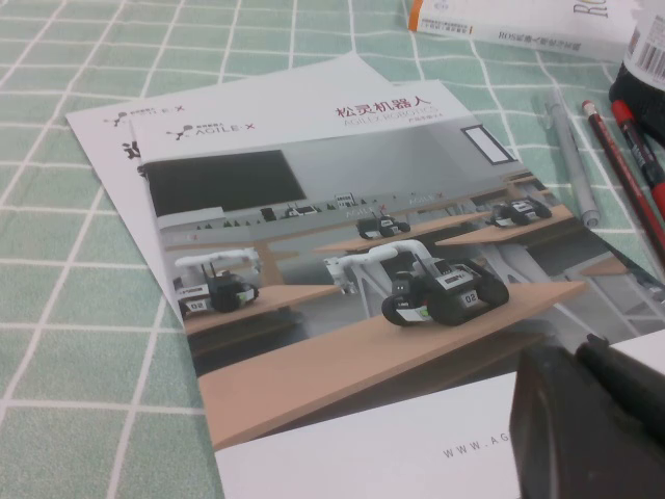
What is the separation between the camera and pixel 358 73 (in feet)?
1.50

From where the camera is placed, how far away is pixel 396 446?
0.23 meters

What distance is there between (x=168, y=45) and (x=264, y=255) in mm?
250

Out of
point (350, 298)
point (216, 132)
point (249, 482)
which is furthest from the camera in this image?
point (216, 132)

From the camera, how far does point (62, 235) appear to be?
324 mm

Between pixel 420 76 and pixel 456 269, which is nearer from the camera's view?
pixel 456 269

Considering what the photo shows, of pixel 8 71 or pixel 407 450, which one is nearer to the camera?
pixel 407 450

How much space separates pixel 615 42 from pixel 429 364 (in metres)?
0.34

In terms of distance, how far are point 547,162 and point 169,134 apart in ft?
0.75

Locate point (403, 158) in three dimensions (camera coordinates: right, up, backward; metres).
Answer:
(0.041, 0.058, -0.376)

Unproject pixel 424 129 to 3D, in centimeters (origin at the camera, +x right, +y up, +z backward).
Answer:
(5.6, 8.0, -39.8)

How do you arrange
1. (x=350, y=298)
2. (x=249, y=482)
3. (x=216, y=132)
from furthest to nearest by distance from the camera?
(x=216, y=132)
(x=350, y=298)
(x=249, y=482)

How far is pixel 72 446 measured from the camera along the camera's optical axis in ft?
0.78

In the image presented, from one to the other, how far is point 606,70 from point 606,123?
0.243 feet

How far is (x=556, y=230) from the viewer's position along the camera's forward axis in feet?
1.06

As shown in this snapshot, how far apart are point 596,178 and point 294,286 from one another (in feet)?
0.64

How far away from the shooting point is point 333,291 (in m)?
0.29

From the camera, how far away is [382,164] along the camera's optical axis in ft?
1.21

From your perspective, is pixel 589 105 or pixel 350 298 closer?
pixel 350 298

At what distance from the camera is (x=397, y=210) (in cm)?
33.6

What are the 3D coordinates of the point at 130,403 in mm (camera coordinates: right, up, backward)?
(-81, -59, -252)

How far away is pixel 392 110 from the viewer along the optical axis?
41.6 centimetres

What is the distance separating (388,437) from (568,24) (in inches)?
14.98
